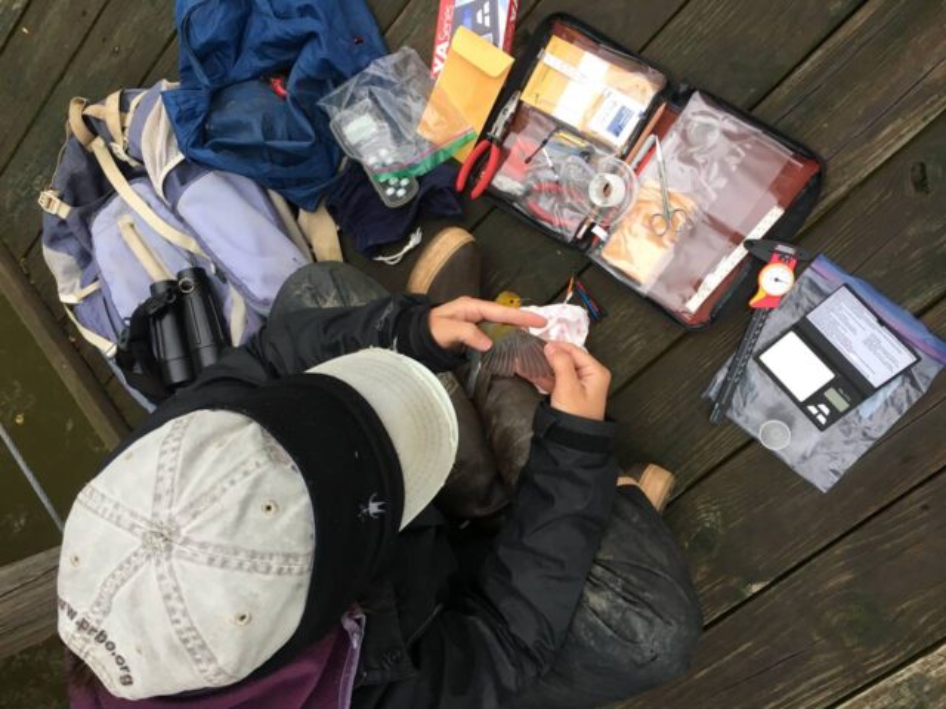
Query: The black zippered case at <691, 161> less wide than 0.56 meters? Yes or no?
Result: Yes
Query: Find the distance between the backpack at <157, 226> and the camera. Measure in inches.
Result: 50.8
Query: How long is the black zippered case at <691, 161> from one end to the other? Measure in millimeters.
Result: 435
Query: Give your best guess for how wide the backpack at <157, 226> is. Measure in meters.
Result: 0.297
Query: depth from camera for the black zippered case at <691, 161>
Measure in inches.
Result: 46.7
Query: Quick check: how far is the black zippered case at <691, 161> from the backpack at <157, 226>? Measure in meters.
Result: 0.754
